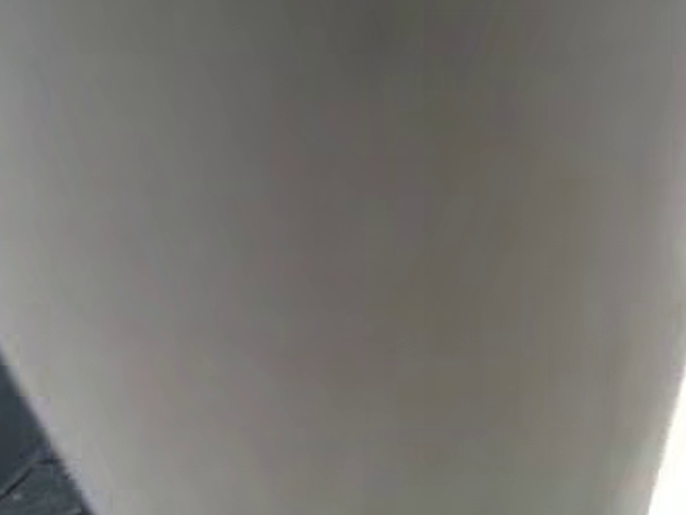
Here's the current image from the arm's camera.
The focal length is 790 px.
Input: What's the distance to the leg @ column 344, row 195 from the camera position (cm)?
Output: The camera is 4.2 cm from the leg @ column 344, row 195.
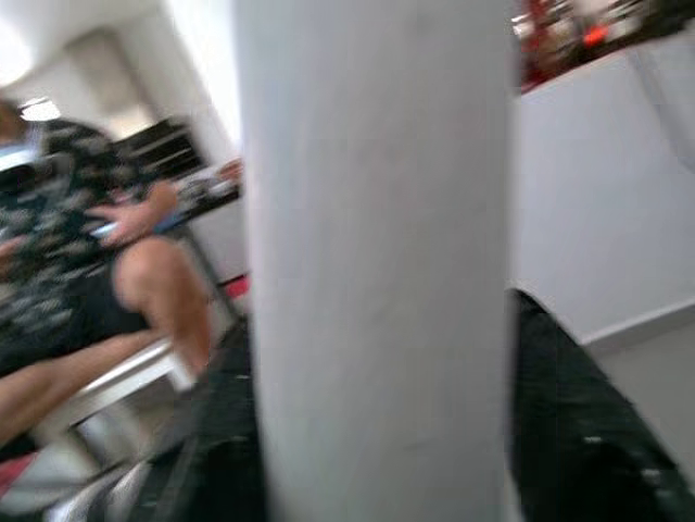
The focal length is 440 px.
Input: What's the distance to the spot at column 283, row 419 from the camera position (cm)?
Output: The camera is 5.8 cm from the spot at column 283, row 419.
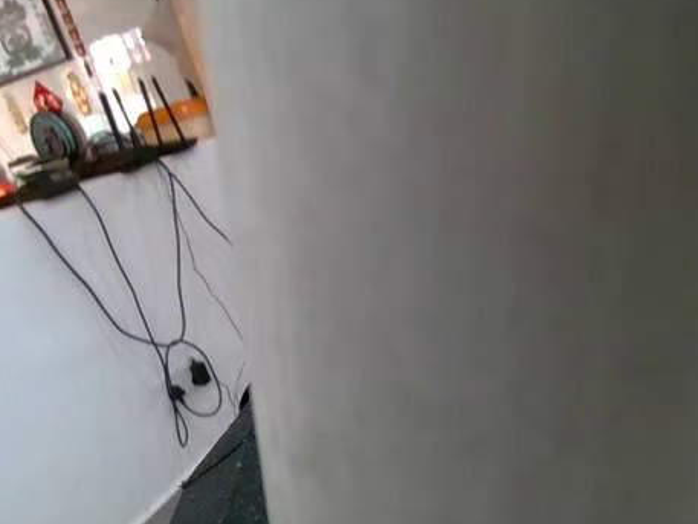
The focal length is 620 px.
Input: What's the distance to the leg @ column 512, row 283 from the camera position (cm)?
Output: The camera is 4.5 cm from the leg @ column 512, row 283.
